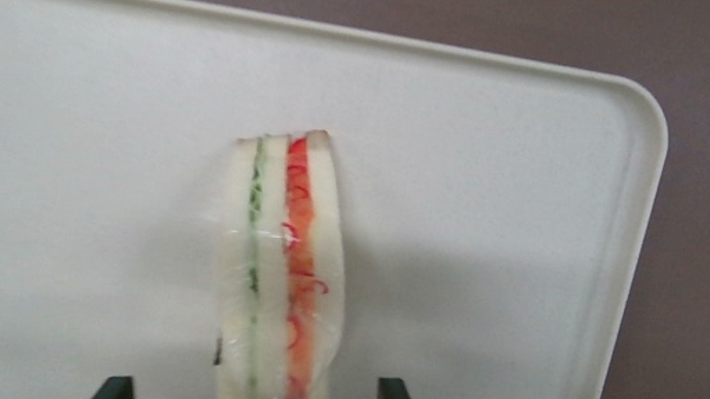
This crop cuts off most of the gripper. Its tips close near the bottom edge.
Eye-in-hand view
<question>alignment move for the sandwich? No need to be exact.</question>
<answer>3 millimetres to the right, 5 millimetres up.</answer>
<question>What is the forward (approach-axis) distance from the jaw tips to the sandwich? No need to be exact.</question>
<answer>62 millimetres.</answer>
